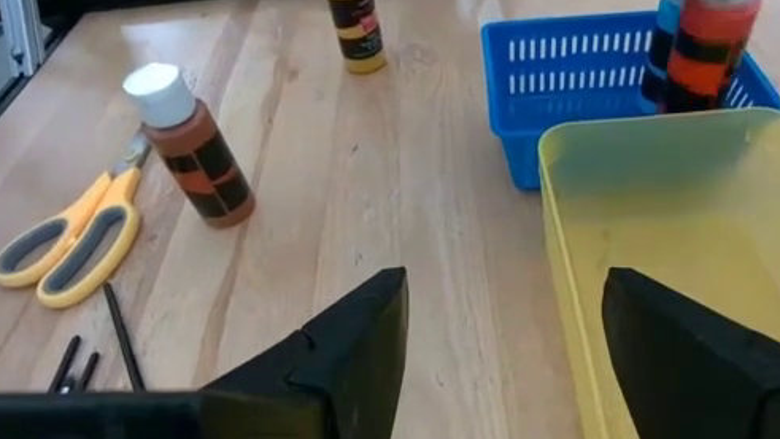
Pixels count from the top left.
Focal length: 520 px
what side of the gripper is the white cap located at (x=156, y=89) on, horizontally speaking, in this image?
Left
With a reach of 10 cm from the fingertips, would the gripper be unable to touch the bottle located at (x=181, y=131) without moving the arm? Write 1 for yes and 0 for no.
1
